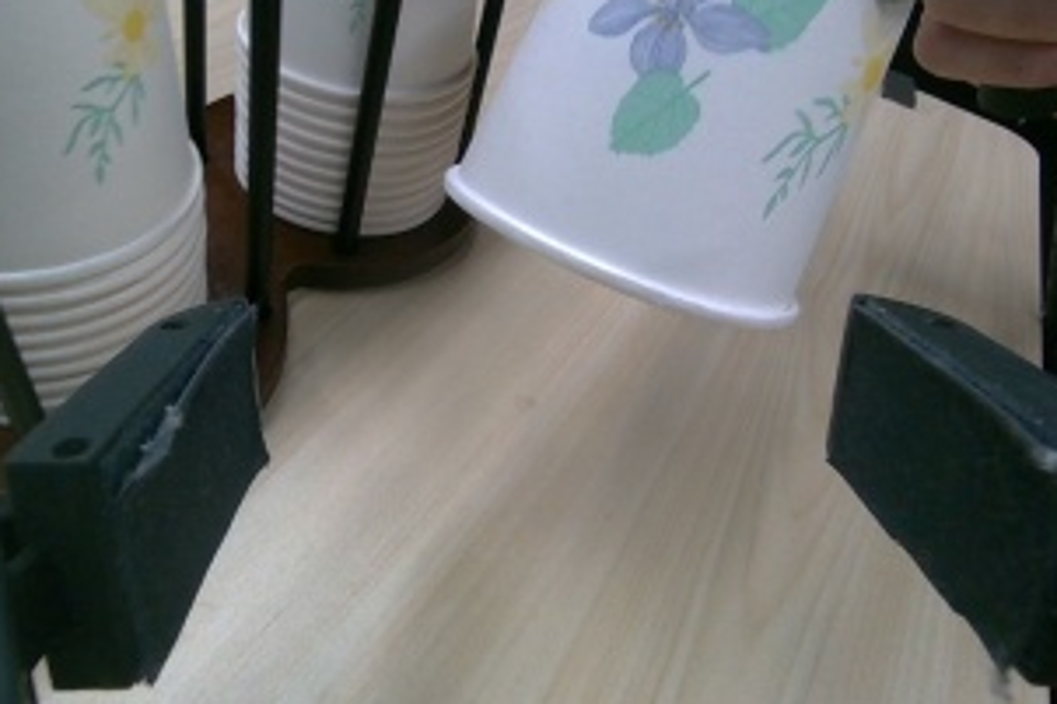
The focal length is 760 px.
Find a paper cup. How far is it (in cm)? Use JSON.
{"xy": [656, 162], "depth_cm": 11.6}
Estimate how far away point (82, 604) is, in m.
0.065
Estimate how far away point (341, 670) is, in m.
0.160
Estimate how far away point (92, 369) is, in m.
0.166
